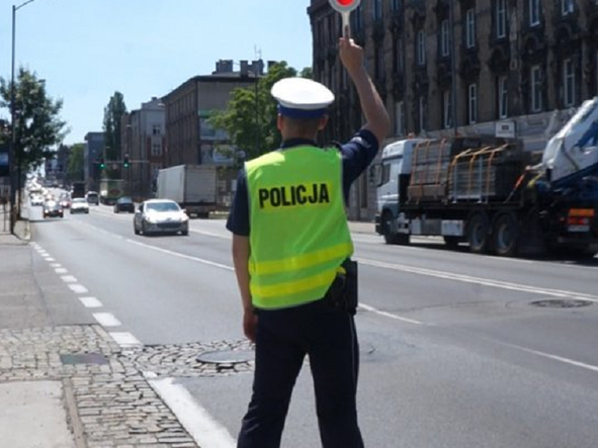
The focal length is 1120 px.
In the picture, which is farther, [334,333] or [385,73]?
[385,73]

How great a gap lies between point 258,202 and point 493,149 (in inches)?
929

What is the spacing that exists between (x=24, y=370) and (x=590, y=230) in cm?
1684

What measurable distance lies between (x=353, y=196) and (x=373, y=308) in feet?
169

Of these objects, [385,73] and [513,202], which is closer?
[513,202]

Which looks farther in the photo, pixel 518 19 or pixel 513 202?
pixel 518 19

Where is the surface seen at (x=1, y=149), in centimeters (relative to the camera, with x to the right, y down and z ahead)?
(-1482, -373, 5581)

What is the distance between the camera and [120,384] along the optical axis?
29.9 ft

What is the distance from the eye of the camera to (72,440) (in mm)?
7043

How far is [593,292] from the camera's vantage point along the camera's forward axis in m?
16.5

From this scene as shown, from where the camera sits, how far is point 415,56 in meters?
54.8

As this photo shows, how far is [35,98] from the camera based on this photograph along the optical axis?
73311mm

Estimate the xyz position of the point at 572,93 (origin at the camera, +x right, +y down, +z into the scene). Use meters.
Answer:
(9.64, -4.60, 39.74)

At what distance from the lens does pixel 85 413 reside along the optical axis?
311 inches

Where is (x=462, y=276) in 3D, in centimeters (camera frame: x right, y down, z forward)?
(290, 93, 1989)

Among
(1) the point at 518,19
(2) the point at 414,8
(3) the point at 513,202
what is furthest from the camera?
(2) the point at 414,8

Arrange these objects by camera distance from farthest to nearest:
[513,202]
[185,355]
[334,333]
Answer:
[513,202], [185,355], [334,333]

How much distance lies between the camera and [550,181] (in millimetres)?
24830

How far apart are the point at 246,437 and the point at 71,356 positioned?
644 cm

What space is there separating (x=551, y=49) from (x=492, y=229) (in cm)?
1556

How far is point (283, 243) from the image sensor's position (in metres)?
4.51

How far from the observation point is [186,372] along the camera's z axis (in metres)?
9.85

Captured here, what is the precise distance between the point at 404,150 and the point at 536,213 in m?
7.37
